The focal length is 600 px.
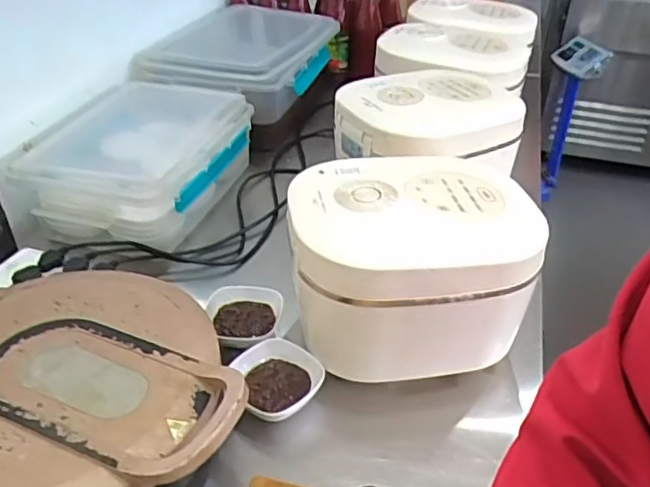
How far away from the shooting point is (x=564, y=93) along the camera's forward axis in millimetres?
2556

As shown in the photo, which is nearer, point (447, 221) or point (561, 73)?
point (447, 221)

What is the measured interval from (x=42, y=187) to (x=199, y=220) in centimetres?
24.8

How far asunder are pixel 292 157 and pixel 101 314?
0.636 metres

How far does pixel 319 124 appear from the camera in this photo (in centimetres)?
129.5

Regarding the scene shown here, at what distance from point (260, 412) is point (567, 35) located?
2285mm

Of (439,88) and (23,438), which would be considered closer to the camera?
(23,438)

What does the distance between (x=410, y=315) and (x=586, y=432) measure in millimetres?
306

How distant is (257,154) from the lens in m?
1.163

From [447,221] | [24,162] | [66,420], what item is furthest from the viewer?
[24,162]

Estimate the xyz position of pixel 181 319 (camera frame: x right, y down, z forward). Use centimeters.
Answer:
(-15.5, 8.2, 65.1)

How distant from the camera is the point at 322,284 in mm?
607

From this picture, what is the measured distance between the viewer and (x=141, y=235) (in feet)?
2.958

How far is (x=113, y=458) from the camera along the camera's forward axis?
512mm

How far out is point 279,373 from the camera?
70.0 cm

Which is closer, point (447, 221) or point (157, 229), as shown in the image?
point (447, 221)

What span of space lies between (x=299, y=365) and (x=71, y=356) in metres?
0.253

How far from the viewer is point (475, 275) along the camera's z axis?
0.593m

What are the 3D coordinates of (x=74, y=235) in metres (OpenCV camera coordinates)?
(-0.385, -0.013, 0.933)

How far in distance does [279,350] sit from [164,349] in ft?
0.506

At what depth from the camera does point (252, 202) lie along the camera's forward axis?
45.56 inches

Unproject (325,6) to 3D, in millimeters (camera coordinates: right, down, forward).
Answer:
(2, -575, 1446)

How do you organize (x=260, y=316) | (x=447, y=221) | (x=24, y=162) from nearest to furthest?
1. (x=447, y=221)
2. (x=260, y=316)
3. (x=24, y=162)
